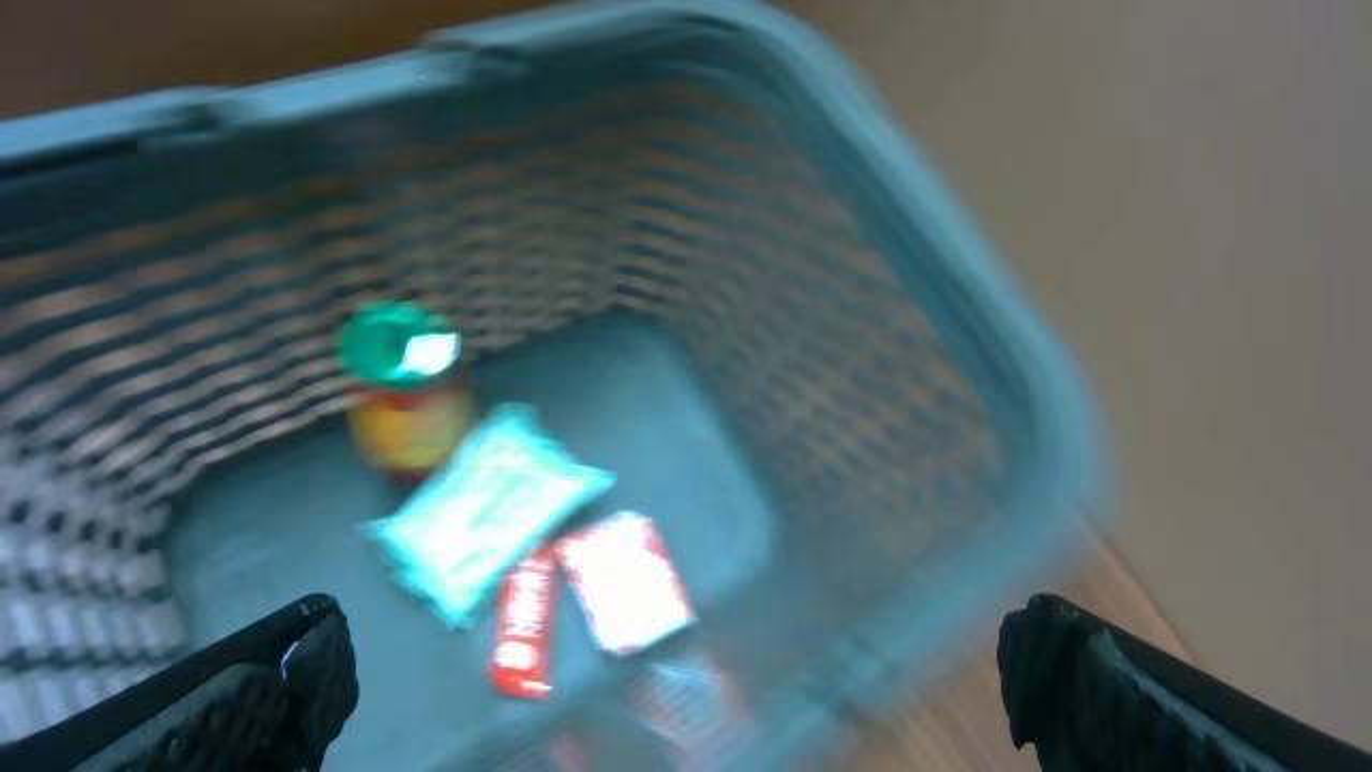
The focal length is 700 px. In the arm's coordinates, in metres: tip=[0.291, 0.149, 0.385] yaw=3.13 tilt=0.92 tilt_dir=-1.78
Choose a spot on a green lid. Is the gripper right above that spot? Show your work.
Green lid: pixel (397, 342)
Going straight down, the gripper lands at: (529, 690)
Error right in the image ≈ -0.084 m
Error up in the image ≈ 0.144 m
Image right, in the arm's axes = (cos(yaw), sin(yaw)) = (cos(3.13), sin(3.13)) = (-1.000, 0.012)
Image up, in the arm's axes = (-sin(yaw), cos(yaw)) = (-0.012, -1.000)
Move = error right × image right + error up × image up = -0.084 × (-1.000, 0.012) + 0.144 × (-0.012, -1.000) = (0.082, -0.145) m
Target = tip + move = (0.291, 0.149) + (0.082, -0.145) = (0.373, 0.004) m
Length of the move = √(0.082² + (-0.145)²) = 0.167 m
Lined up (within 0.02 m)? 0.167 ≥ 0.02, so no
